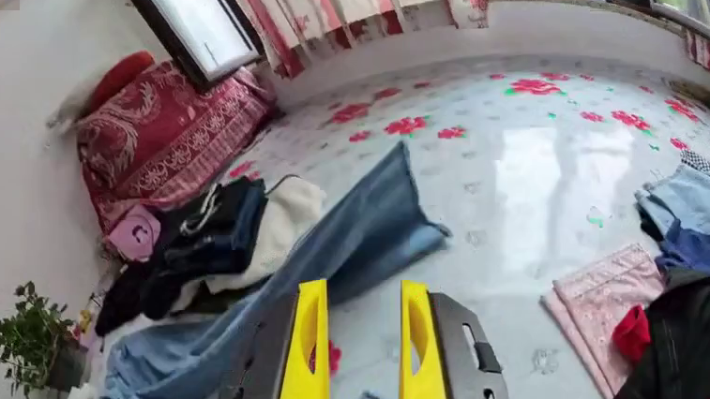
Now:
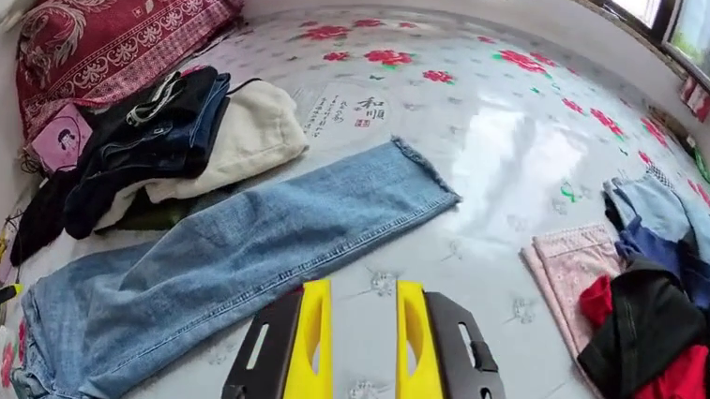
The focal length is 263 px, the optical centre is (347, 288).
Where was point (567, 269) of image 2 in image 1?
[597, 306]
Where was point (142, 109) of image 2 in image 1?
[191, 221]
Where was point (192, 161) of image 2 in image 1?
[237, 260]
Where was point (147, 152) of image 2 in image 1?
[201, 255]
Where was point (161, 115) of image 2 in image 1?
[207, 226]
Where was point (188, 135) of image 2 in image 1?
[230, 241]
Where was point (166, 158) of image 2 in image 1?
[217, 259]
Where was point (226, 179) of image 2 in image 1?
[268, 271]
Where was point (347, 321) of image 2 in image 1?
[367, 390]
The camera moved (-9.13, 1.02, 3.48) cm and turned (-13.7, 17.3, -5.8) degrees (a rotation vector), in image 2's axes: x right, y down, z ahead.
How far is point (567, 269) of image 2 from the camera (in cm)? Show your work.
Match in image 1: (597, 306)
Lens distortion: too large to triangulate
Depth by eye ≈ 32.8 cm
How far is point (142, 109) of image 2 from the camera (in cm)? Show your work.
Match in image 1: (191, 221)
Lens distortion: too large to triangulate
Depth by eye ≈ 28.8 cm
